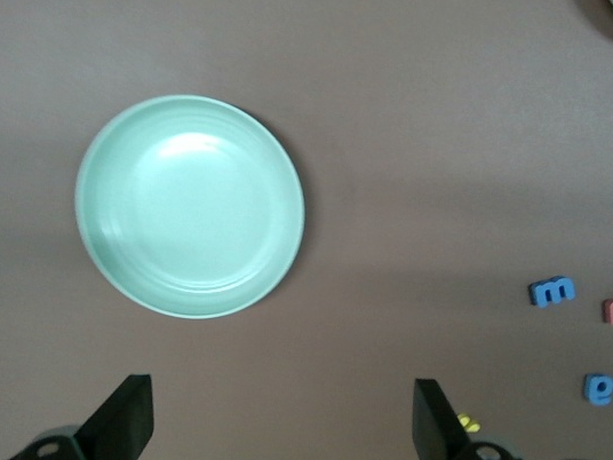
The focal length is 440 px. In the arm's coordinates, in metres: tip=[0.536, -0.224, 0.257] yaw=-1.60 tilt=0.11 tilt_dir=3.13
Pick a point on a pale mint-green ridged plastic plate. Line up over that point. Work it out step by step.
Pale mint-green ridged plastic plate: at (191, 207)
Where the gripper would land: (299, 249)
Gap right in the picture ≈ -0.099 m
Gap up in the picture ≈ 0.037 m
Picture right, in the arm's axes = (cos(yaw), sin(yaw)) = (cos(-1.60), sin(-1.60)) = (-0.029, -1.000)
Picture up, in the arm's axes = (-sin(yaw), cos(yaw)) = (1.000, -0.029)
Move = gap right × picture right + gap up × picture up = -0.099 × (-0.029, -1.000) + 0.037 × (1.000, -0.029) = (0.040, 0.098) m
Target = tip + move = (0.536, -0.224) + (0.040, 0.098) = (0.576, -0.126) m
Length of the move = √(0.040² + 0.098²) = 0.106 m
Lined up already (within 0.02 m)? 0.106 ≥ 0.02, so no
